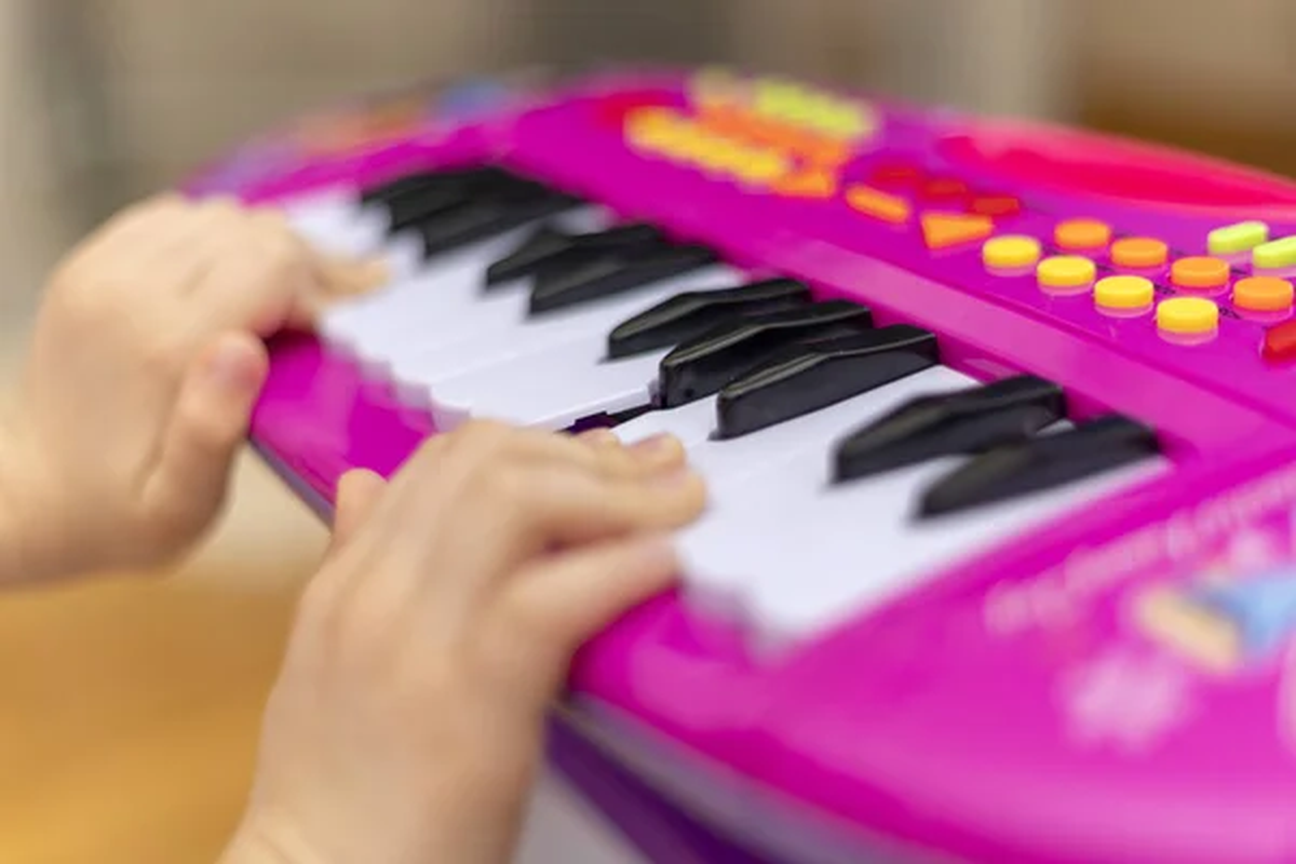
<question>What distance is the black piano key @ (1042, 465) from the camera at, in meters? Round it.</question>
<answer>0.38</answer>
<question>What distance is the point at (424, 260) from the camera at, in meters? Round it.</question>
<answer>0.55</answer>
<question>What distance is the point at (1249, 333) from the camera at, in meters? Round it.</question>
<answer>0.42</answer>
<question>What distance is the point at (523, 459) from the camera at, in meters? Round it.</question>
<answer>0.39</answer>
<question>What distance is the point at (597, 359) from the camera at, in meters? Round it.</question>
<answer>0.47</answer>
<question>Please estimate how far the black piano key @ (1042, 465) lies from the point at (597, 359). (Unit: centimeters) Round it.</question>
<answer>11</answer>
